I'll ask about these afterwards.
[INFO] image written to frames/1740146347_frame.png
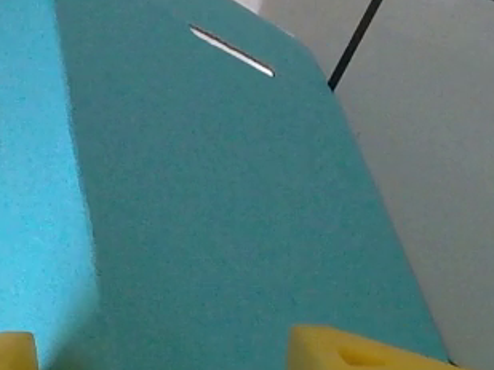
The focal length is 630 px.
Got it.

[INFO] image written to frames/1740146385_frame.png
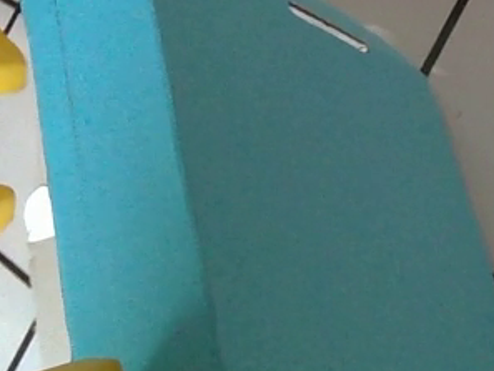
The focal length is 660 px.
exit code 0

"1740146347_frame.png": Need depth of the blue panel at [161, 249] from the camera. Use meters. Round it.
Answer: approximately 0.11 m
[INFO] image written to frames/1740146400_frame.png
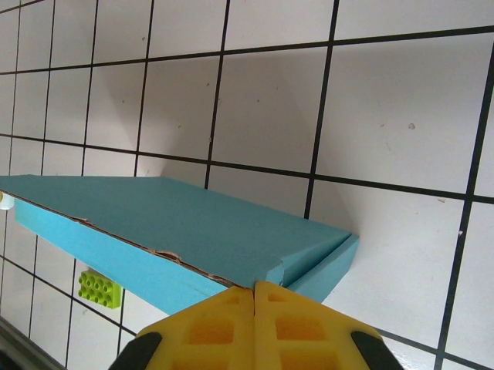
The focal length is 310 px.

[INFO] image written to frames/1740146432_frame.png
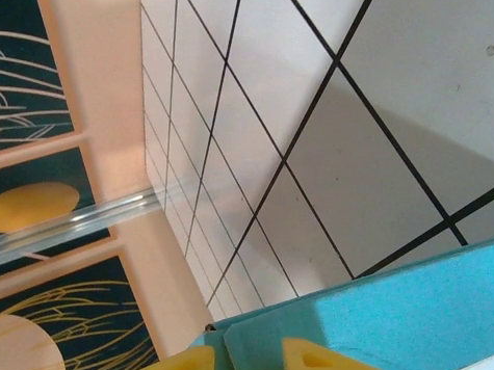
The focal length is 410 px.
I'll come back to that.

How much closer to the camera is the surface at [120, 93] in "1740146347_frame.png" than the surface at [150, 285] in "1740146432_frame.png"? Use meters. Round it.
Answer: 0.71 m
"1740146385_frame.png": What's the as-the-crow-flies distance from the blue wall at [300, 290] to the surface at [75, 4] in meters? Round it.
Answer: approximately 0.06 m
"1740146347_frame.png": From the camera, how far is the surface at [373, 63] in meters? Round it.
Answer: approximately 0.22 m
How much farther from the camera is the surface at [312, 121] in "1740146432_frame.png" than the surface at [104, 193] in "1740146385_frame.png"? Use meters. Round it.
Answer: 0.15 m
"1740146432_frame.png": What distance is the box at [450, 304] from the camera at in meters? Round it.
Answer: approximately 0.11 m
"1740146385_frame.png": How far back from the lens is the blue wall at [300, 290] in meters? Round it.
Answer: approximately 0.11 m
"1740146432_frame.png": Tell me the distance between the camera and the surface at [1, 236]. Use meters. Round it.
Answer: approximately 0.79 m
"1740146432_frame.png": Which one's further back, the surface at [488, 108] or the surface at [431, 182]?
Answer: the surface at [431, 182]
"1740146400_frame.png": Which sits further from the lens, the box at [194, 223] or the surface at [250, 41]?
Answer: the surface at [250, 41]
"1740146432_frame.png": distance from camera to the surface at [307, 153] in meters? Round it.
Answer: approximately 0.28 m
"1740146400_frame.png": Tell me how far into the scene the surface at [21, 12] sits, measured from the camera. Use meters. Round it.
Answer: approximately 0.47 m
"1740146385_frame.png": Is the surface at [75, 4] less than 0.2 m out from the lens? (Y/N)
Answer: Y
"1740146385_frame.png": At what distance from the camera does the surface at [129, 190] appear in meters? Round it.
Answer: approximately 0.10 m
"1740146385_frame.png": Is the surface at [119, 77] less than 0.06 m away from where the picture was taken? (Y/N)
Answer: N
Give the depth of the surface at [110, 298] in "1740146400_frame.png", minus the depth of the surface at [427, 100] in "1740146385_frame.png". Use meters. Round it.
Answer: 0.13 m
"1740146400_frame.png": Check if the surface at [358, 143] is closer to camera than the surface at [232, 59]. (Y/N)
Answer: Y
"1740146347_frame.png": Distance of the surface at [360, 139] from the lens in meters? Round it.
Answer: approximately 0.22 m
